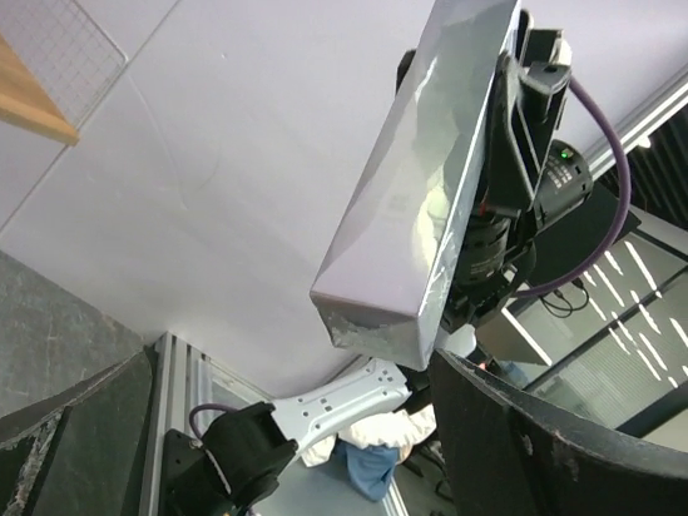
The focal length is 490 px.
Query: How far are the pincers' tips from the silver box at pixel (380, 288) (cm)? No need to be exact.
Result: 4
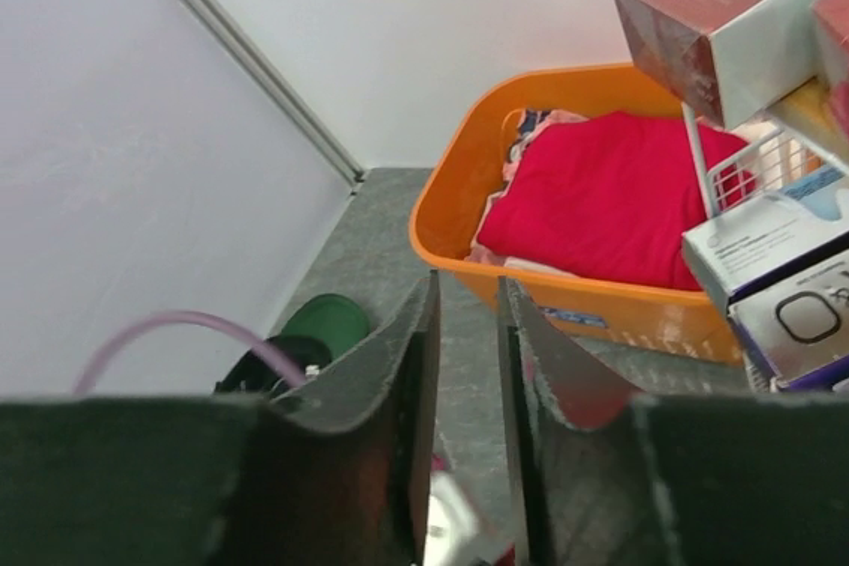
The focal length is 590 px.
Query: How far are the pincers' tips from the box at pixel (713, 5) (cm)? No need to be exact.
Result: 11
